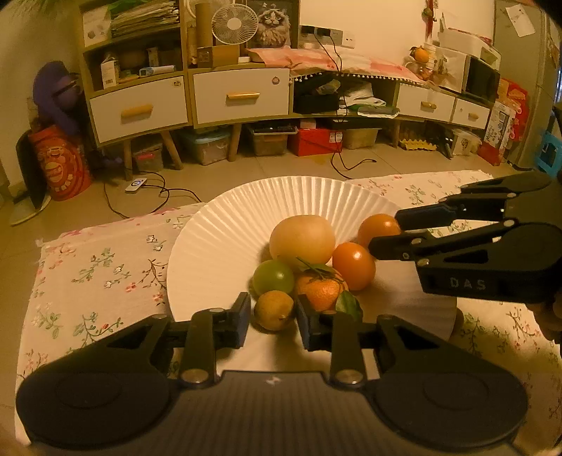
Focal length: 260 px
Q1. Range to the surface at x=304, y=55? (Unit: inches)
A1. Approximately 33.8 inches.

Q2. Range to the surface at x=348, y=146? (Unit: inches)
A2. Approximately 46.7 inches.

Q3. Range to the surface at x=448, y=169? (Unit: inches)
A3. Approximately 45.0 inches.

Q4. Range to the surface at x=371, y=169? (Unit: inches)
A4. Approximately 41.7 inches.

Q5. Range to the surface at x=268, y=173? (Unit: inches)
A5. Approximately 39.7 inches.

